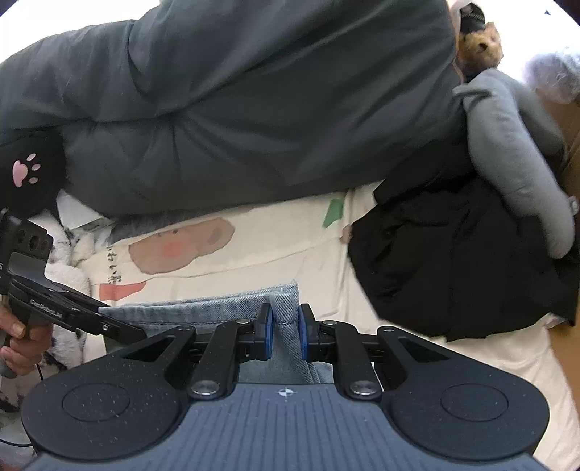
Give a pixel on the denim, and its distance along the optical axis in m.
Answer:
(203, 312), 0.148 m

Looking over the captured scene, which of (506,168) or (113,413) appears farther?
(506,168)

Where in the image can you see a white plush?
[74,283]

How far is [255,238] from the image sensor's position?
0.42m

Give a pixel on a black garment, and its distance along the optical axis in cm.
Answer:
(453,261), 26.7 cm

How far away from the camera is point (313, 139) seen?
14.82 inches

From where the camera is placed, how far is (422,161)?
321mm

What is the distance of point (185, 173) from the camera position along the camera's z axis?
0.42 m

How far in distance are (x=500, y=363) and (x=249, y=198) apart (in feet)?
1.49

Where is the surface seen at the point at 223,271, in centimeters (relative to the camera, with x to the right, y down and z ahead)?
(-9.4, 3.9, 38.6)

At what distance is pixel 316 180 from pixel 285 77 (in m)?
0.17

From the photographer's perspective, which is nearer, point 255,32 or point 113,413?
point 113,413

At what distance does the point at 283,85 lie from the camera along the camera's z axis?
330mm

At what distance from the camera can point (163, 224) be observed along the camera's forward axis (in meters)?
0.48

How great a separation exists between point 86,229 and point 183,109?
339mm

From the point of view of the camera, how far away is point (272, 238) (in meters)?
0.41

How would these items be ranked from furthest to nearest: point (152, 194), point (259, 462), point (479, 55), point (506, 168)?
point (152, 194), point (479, 55), point (506, 168), point (259, 462)

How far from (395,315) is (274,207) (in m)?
0.27

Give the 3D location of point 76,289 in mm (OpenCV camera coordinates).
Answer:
(-359, 76, 350)

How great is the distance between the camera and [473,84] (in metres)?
0.25
